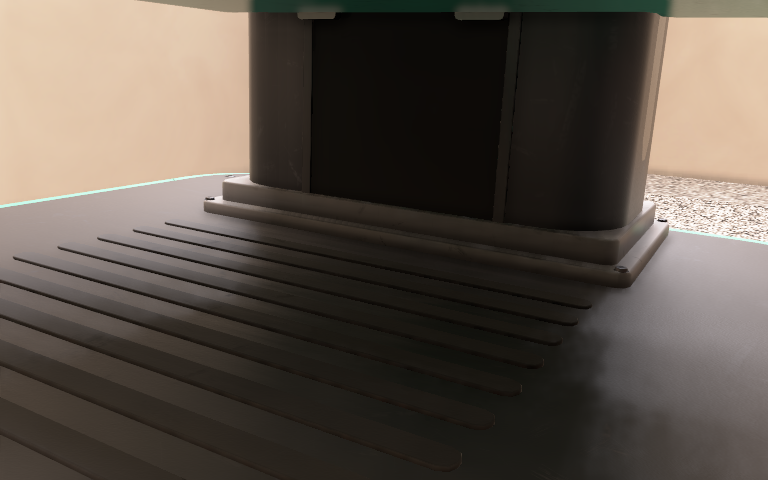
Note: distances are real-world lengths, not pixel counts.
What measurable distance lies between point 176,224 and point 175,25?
1.53 metres

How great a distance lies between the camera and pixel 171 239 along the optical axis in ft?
1.12

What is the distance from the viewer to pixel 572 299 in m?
0.27

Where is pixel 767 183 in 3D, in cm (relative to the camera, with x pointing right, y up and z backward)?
(134.0, 19.7, -235.5)

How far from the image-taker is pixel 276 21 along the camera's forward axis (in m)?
0.37

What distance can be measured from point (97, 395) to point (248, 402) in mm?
40

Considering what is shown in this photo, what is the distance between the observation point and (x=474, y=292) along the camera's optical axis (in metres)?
0.28

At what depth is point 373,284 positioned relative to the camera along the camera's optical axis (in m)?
0.29

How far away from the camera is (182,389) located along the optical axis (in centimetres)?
18.7

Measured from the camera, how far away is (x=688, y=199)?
6.650 feet

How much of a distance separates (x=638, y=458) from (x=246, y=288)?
0.16 meters

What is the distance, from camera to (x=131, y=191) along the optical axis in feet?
1.51

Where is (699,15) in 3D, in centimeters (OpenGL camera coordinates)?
(12.9, 9.2, -27.5)

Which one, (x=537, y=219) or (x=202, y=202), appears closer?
(x=537, y=219)

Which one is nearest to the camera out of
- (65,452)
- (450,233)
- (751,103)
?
(65,452)

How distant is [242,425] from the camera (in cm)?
17.0

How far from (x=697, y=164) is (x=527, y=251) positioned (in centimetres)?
240.4

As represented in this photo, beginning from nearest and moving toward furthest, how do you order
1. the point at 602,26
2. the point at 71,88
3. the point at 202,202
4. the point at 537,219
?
the point at 602,26 → the point at 537,219 → the point at 202,202 → the point at 71,88

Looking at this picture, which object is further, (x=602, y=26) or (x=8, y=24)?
(x=8, y=24)

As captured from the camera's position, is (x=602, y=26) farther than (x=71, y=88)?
No

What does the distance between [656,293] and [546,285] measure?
4.7 cm

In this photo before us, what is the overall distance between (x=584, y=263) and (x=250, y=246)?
0.16 m

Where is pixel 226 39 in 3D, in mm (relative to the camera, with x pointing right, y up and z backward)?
(-444, 566, -1900)
